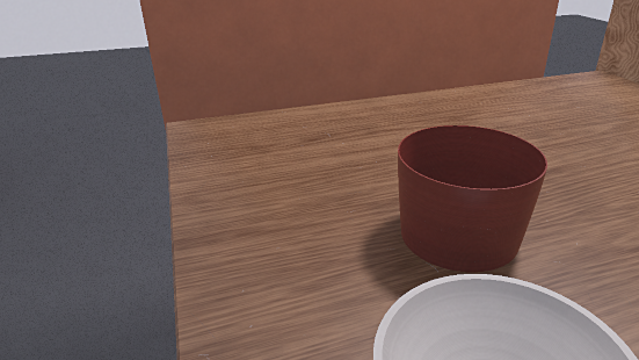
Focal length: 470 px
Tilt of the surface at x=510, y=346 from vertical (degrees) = 48
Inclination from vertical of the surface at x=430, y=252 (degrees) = 7
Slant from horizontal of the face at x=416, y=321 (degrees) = 50
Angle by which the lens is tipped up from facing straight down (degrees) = 61
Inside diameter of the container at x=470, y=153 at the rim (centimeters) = 11
